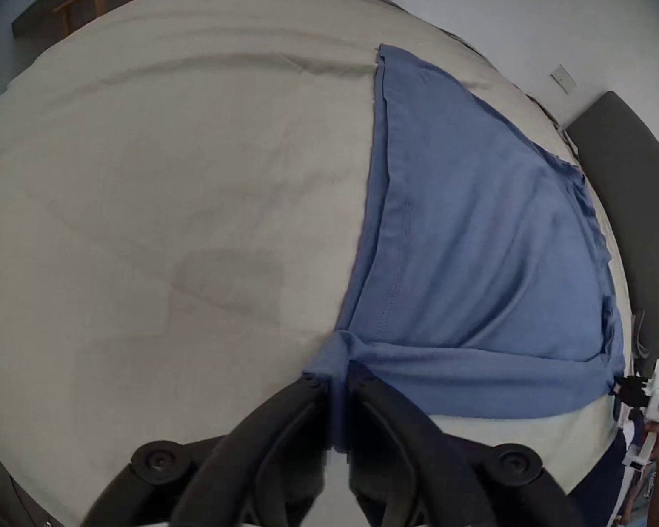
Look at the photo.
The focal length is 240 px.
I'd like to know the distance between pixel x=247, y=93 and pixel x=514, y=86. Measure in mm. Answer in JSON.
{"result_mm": 1329}
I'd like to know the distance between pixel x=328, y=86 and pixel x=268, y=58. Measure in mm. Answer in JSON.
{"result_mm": 69}
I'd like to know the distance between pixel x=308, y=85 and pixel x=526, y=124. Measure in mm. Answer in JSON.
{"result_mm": 610}
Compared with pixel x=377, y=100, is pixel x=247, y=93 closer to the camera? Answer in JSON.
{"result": true}
